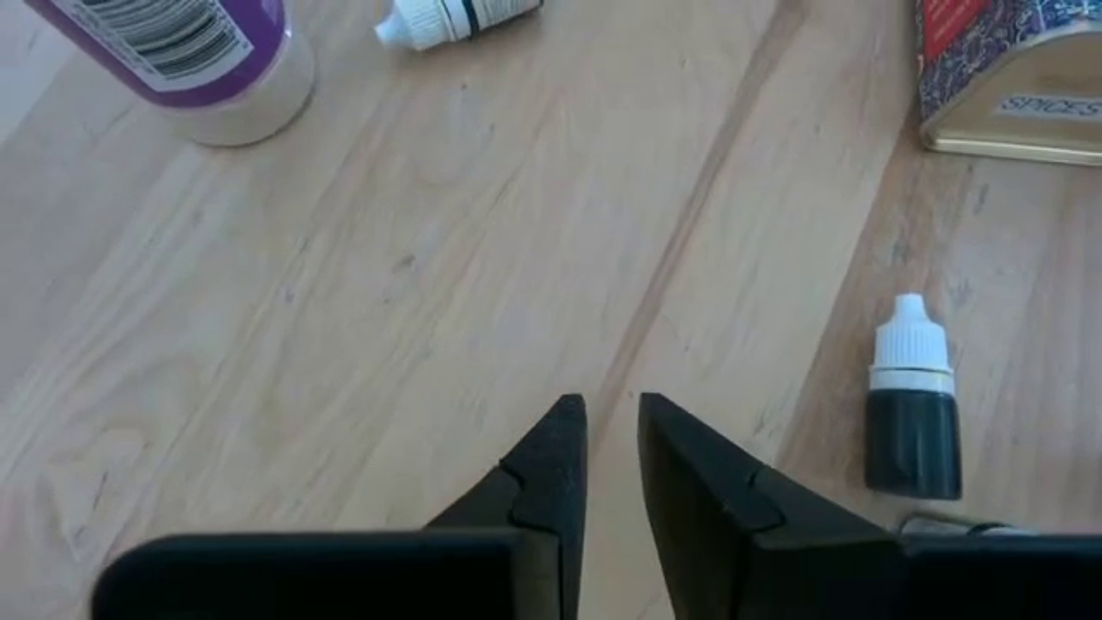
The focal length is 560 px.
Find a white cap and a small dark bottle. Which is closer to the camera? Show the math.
White cap: at (415, 26), depth ≈ 15.3 cm
Small dark bottle: at (913, 424), depth ≈ 12.7 cm
Depths: 12.7 < 15.3
Closer to the camera: small dark bottle
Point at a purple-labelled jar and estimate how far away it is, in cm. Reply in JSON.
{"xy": [212, 59], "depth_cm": 12.9}
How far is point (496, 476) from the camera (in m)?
0.072
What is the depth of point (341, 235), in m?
0.155
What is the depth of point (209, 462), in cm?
14.2
